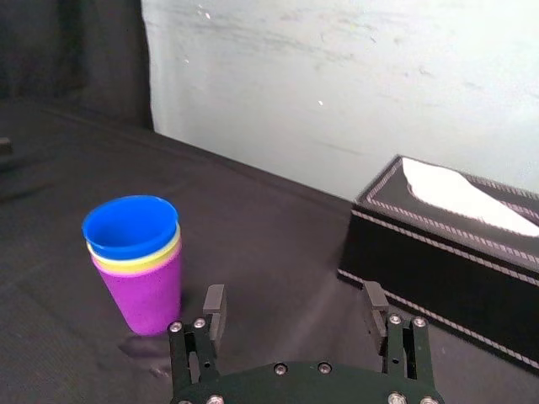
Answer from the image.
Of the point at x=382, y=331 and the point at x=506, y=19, the point at x=506, y=19 is higher.
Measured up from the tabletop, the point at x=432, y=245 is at 3.3 inches.
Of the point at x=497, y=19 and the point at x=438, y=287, the point at x=438, y=287 is lower.
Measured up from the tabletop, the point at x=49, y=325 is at 0.0 inches.
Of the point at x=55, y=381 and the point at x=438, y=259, the point at x=438, y=259 is higher.
